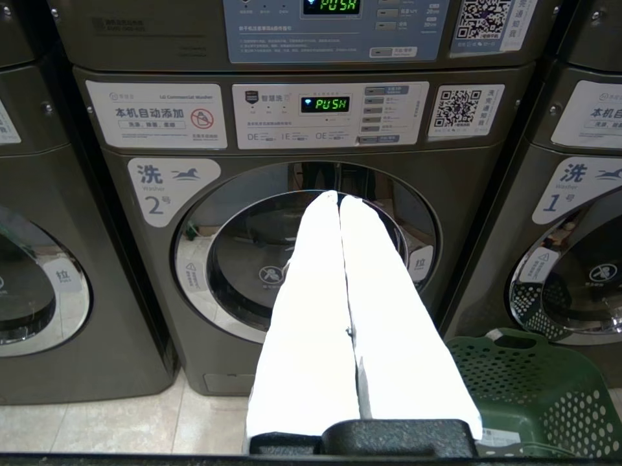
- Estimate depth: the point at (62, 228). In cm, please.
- about 76.9 centimetres
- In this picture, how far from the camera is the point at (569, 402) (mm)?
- about 1100 millimetres
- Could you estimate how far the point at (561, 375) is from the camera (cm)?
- about 111.0 centimetres
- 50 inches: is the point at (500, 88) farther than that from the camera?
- nope
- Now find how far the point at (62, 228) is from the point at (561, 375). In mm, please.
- about 1210 millimetres
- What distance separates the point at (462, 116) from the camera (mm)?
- about 664 millimetres
